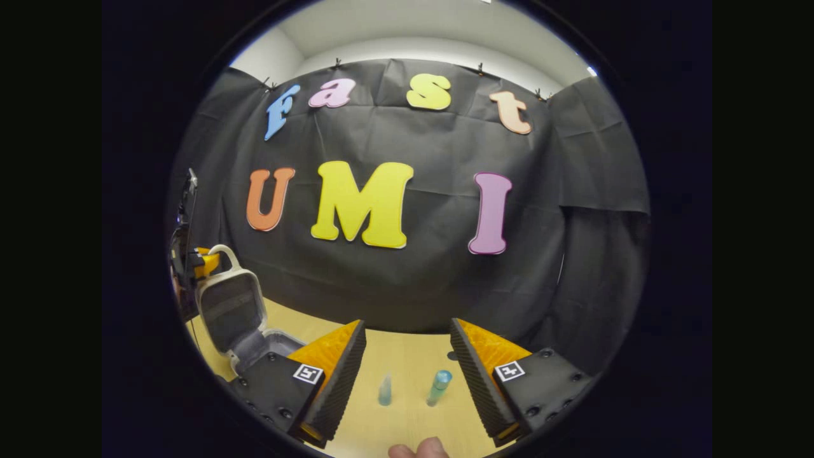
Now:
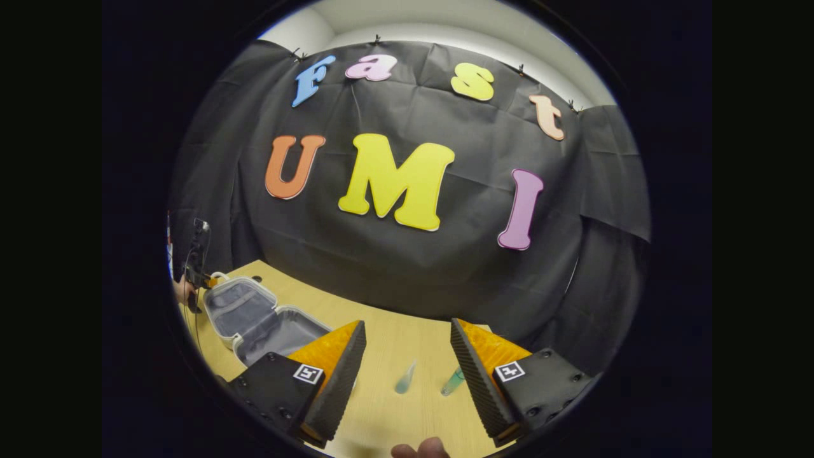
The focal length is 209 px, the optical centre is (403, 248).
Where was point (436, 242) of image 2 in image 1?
[406, 258]
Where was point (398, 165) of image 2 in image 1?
[360, 189]
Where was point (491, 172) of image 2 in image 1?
[453, 181]
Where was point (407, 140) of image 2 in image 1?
[367, 163]
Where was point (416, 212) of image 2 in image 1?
[382, 232]
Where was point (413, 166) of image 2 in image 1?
[374, 187]
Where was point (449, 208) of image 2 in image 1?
[414, 223]
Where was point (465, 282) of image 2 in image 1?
[443, 294]
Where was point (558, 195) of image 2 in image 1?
[531, 190]
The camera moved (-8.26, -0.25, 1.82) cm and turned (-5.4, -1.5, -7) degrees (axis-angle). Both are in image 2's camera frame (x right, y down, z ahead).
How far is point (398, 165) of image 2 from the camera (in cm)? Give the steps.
In image 1: (360, 189)
Lens distortion: too large to triangulate
Depth ≈ 70.8 cm
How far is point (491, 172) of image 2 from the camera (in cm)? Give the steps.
In image 1: (453, 181)
Lens distortion: too large to triangulate
Depth ≈ 66.0 cm
